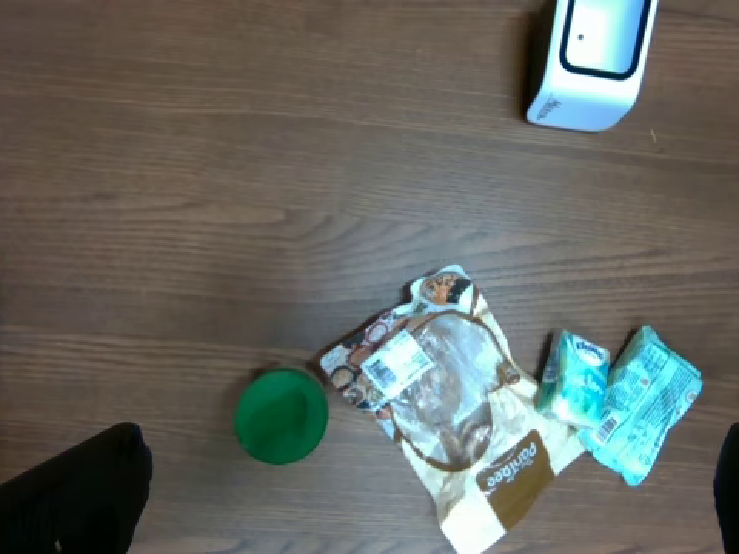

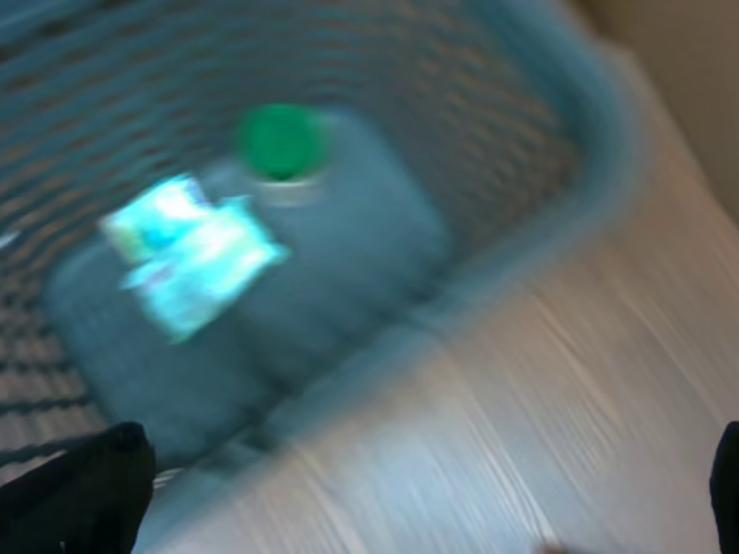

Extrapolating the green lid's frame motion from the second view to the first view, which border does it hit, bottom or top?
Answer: Bottom.
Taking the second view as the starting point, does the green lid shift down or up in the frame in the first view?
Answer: Down.
